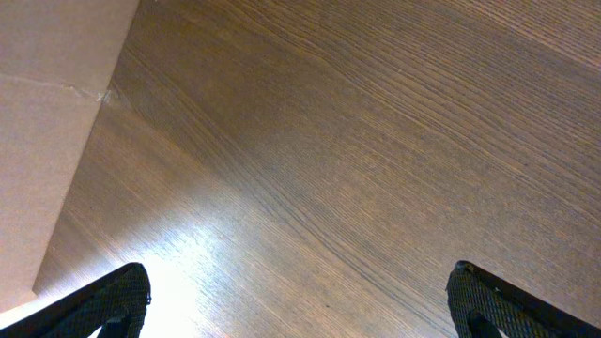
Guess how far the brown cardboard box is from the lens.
36.0 centimeters
